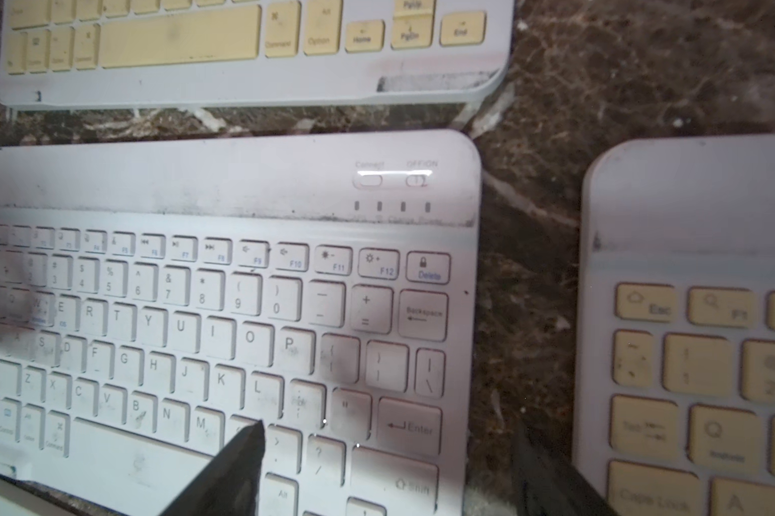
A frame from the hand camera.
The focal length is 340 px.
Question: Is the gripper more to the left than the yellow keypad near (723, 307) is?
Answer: yes

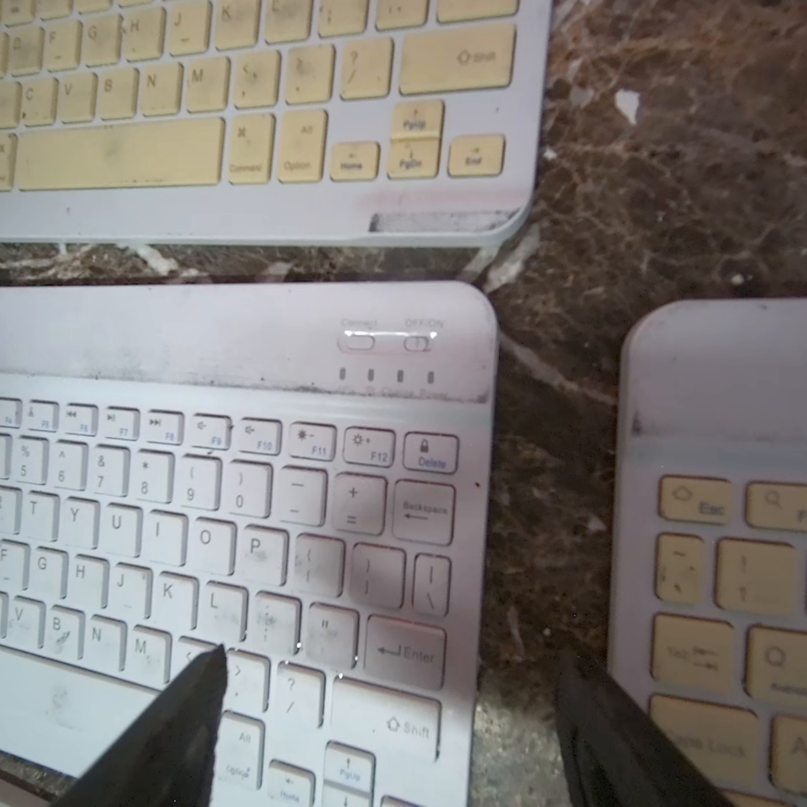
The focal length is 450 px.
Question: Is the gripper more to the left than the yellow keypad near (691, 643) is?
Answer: yes

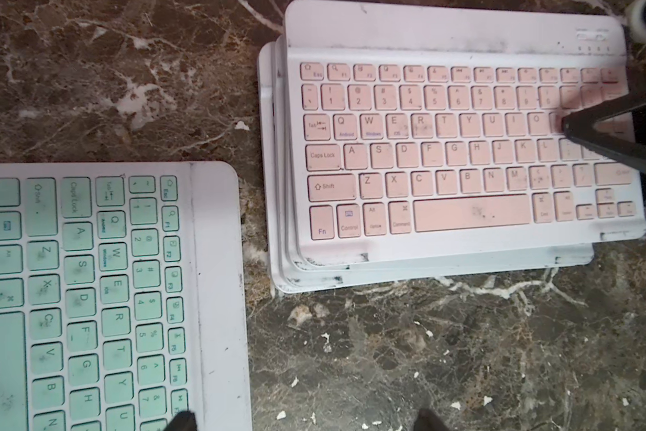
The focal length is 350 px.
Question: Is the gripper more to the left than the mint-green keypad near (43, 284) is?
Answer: no

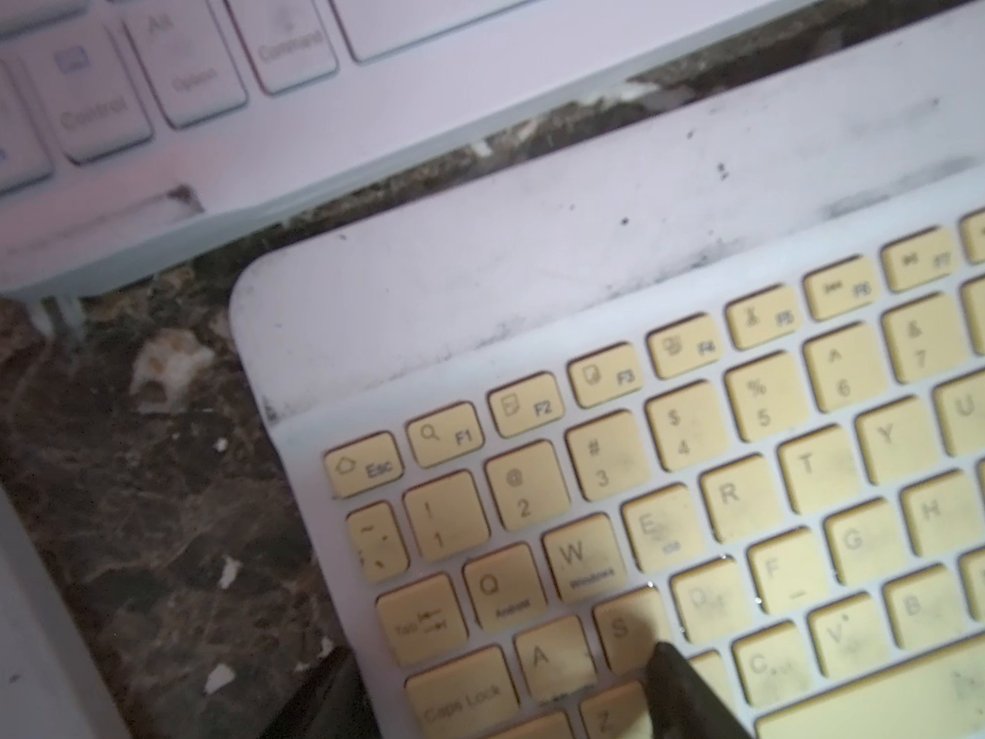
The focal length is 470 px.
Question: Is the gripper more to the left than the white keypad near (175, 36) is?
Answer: no

